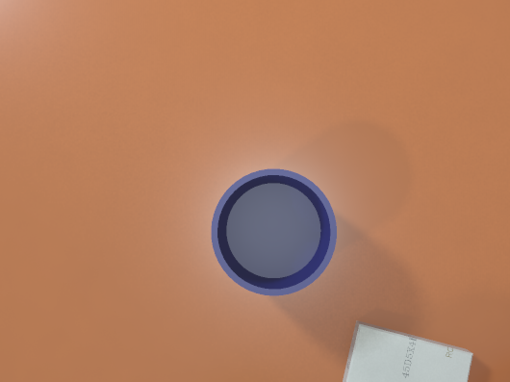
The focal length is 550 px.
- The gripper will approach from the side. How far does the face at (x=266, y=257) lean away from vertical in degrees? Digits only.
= 90
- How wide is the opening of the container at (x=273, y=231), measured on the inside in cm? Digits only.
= 4.7
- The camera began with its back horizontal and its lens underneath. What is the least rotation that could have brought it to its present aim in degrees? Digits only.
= 3
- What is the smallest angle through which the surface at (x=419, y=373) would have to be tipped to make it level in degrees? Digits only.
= 0
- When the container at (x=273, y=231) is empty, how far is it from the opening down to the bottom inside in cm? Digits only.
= 3.1
